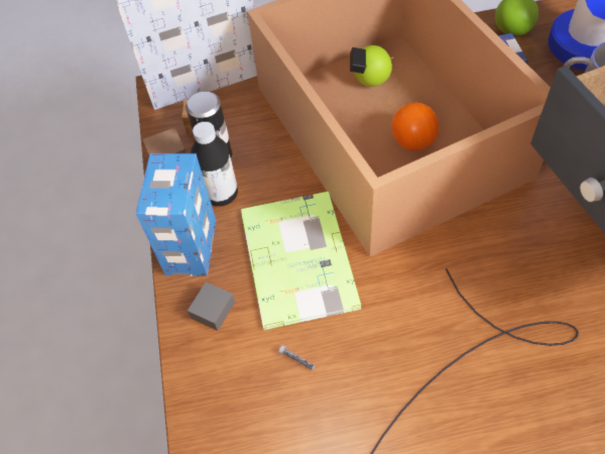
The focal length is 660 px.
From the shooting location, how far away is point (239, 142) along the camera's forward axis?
111.3cm

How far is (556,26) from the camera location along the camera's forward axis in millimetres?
1170

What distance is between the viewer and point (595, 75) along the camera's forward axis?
790 millimetres

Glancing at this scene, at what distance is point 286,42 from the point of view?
3.637ft

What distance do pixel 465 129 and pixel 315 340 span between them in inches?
17.65

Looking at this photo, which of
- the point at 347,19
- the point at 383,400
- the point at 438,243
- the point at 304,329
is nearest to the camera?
the point at 383,400

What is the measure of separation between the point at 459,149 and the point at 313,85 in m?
0.393

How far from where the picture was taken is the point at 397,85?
1.159 metres

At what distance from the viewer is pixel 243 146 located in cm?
110.7

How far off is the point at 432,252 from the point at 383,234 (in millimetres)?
87

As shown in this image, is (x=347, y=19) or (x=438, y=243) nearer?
(x=438, y=243)

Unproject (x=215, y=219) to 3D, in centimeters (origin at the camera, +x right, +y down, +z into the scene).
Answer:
(-13.6, -1.2, 102.0)

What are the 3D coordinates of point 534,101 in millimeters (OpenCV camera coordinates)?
(330, -178, 933)

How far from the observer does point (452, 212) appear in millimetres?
989

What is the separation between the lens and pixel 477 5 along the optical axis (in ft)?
8.703

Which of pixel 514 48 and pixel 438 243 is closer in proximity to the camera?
pixel 438 243

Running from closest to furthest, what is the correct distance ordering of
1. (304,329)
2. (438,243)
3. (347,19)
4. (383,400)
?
(383,400) < (304,329) < (438,243) < (347,19)

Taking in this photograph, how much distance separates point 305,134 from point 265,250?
0.638 feet

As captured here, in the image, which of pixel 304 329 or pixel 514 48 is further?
pixel 514 48

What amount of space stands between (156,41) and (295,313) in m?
0.494

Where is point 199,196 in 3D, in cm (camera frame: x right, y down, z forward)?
(-14.4, -4.3, 91.3)

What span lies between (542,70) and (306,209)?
509mm

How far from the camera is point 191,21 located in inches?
41.30
